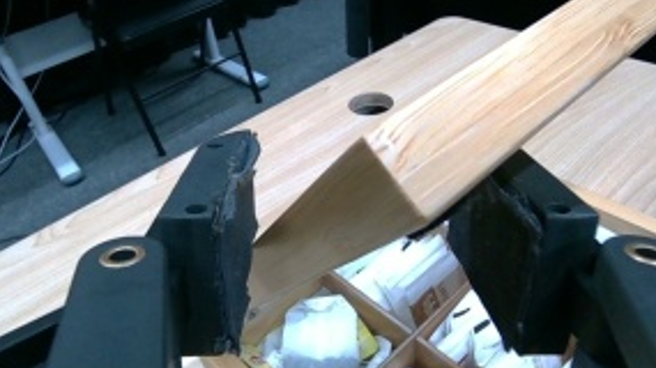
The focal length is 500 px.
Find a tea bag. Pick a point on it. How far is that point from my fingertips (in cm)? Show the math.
Where the fingertips would meet: at (364, 193), depth ≈ 11.2 cm
Tea bag: at (321, 353), depth ≈ 24.8 cm
Forward = object depth − fingertip depth = 24.8 − 11.2 = 13.6 cm
Right of the fingertips ≈ -0.9 cm
Down from the fingertips ≈ 8.2 cm
Total distance = √(forward² + right² + down²) = √(13.6² + (-0.9)² + 8.2²) = 15.9 cm
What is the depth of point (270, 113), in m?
0.561
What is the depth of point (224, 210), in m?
0.083
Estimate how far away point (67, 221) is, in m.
0.455
